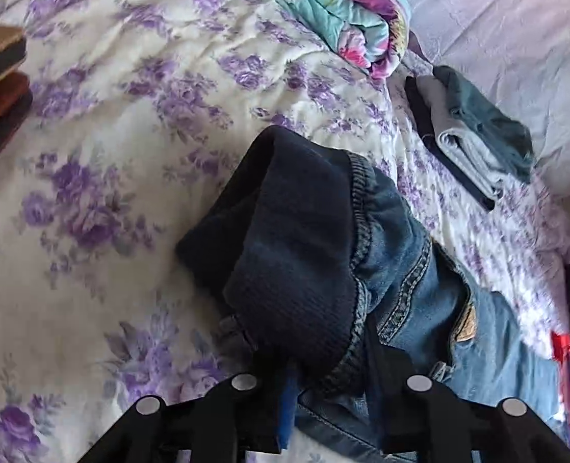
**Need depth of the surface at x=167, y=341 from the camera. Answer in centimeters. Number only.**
10.4

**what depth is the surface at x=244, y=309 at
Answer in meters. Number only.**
0.100

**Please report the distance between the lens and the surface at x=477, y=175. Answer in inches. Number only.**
19.0

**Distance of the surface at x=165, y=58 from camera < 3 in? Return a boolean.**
False

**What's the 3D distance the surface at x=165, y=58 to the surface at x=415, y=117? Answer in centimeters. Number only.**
45.1

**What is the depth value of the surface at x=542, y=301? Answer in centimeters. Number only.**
59.9

